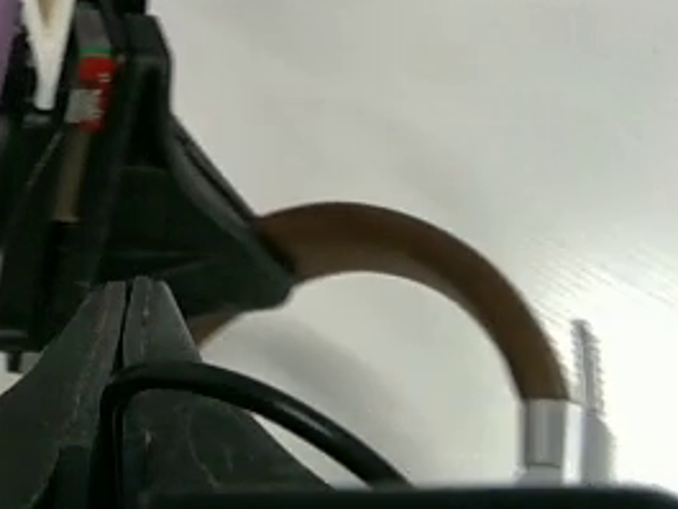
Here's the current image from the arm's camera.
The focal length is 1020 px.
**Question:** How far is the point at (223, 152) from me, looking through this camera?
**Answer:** 0.439 metres

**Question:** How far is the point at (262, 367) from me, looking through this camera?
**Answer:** 0.413 metres

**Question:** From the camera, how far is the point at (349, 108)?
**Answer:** 0.441 metres

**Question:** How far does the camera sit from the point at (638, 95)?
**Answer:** 0.435 metres

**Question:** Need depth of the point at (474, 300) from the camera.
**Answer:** 0.277 metres

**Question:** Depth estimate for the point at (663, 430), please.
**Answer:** 0.399 metres

